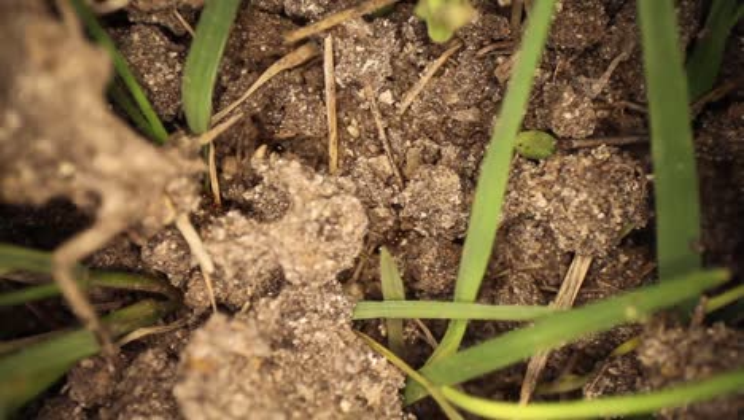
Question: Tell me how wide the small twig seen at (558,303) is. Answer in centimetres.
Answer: 0.2 cm.

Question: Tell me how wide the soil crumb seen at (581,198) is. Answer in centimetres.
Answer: 1.7 cm.

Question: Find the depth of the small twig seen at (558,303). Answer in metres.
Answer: 0.137 m.

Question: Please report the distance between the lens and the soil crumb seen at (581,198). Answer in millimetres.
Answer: 134 mm.

